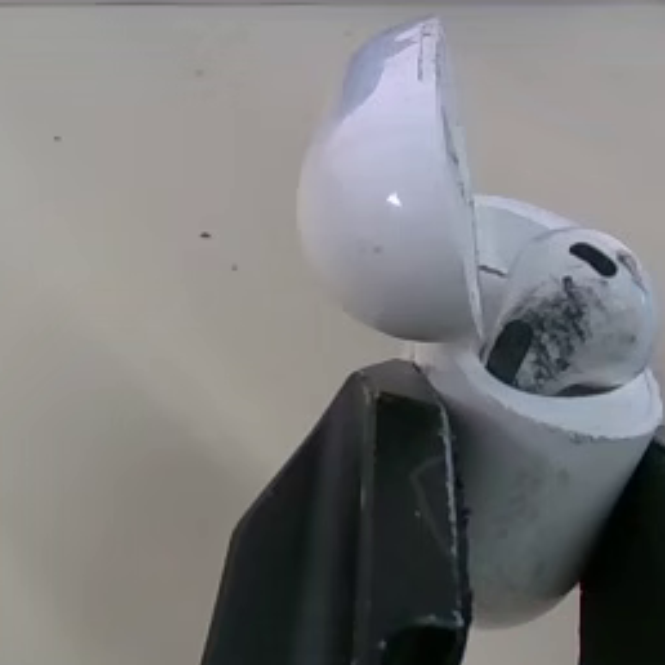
The breadth of the earbud at [576, 318] is about 1.2 cm.
The breadth of the lid at [387, 220] is about 1.2 cm.
distance from the lid at [387, 220] to the earbud at [576, 318] is roughly 1.6 cm
